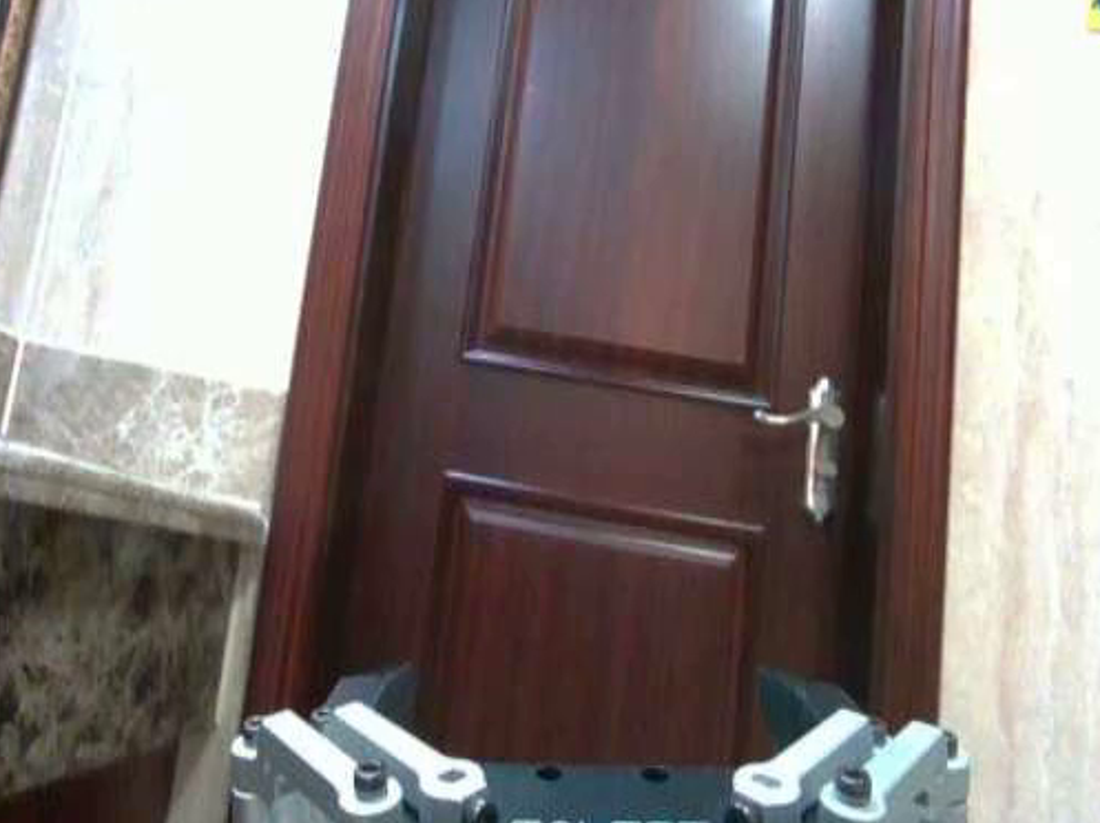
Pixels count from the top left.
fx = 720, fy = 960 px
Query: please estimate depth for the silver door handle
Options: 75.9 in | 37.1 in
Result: 37.1 in
